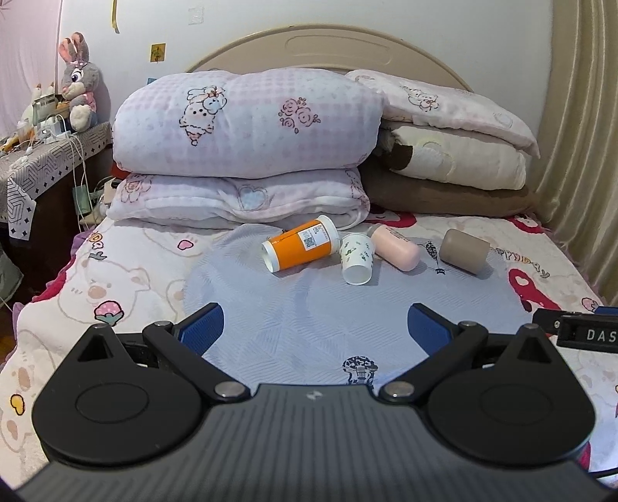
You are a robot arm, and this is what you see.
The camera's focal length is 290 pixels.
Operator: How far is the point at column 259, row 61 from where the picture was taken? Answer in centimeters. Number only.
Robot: 93.4
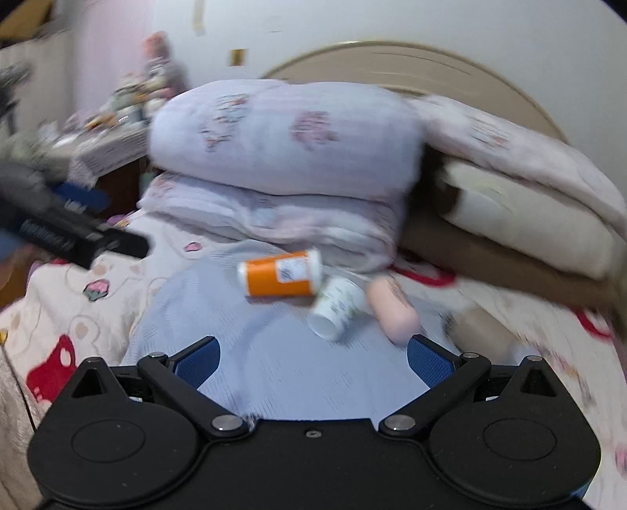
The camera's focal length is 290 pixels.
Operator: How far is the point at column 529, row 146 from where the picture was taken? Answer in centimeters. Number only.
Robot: 46.1
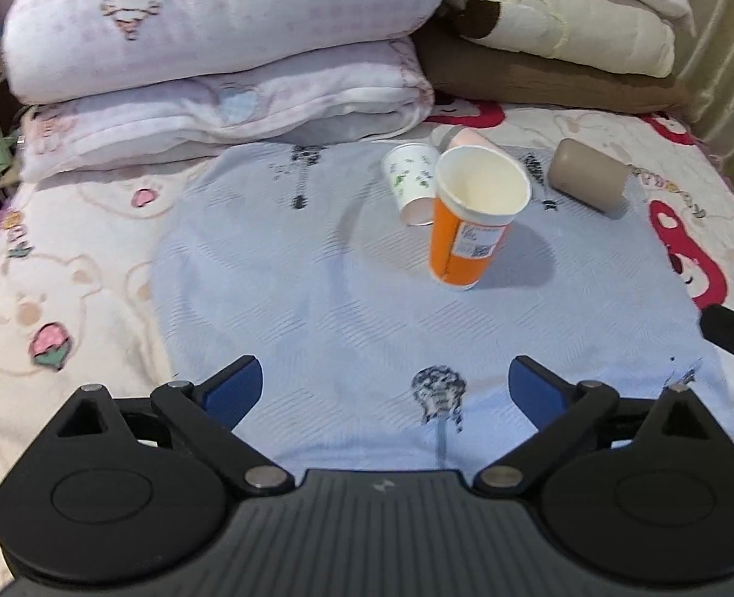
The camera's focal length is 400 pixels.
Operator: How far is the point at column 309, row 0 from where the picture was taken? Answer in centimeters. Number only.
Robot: 36.5
